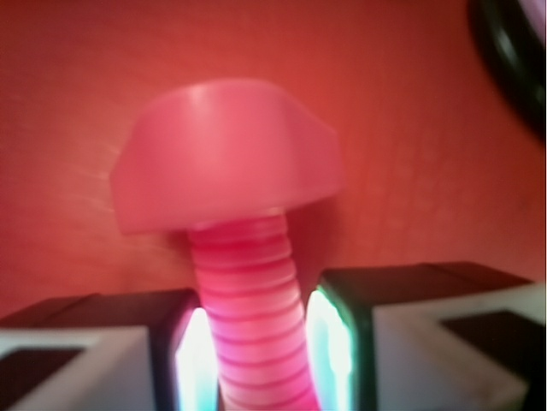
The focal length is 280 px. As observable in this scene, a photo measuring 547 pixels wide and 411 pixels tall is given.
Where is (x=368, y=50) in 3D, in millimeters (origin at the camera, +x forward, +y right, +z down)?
(95, 38, -56)

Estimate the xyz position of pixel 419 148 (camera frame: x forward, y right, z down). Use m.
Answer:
(0.091, 0.052, -0.020)

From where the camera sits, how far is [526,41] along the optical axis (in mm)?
83

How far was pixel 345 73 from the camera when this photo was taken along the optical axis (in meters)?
0.093

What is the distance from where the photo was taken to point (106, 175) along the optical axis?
0.272ft

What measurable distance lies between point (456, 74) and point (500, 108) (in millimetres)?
21

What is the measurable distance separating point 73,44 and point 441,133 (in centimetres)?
12.9

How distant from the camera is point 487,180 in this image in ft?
0.297

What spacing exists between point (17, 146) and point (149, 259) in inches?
2.25

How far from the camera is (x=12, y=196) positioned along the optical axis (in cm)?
8.0

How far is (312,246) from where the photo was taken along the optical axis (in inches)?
3.26

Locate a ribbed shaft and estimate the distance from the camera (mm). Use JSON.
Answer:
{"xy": [252, 318], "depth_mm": 63}

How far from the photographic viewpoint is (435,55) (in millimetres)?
97

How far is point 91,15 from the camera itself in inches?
3.60

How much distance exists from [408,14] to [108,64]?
0.110m

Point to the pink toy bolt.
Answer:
(226,157)
